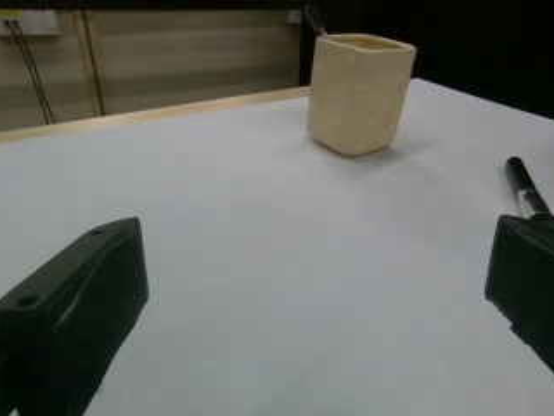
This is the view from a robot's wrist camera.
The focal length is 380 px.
**Question:** Which is at a greater distance from the camera, the spot at pixel <77, 309> or the spot at pixel <234, 177>?
**Answer:** the spot at pixel <234, 177>

**Question:** Taking 0.6 m as the threshold, is the spot at pixel <82, 26> beyond it from the camera?
**Answer:** yep

**Question:** From the spot at pixel <547, 134>, how far is the spot at pixel <193, 344>, in m? Roughly is fine.
**Answer:** about 0.54 m

**Question:** what depth is the spot at pixel <547, 134> at
Report lengths in m. Roughly is fine.
**Answer:** about 0.50 m

**Question:** camera to the spot at pixel <478, 75> distance pls
Report lengths in m. Roughly is fine.
**Answer:** about 1.05 m

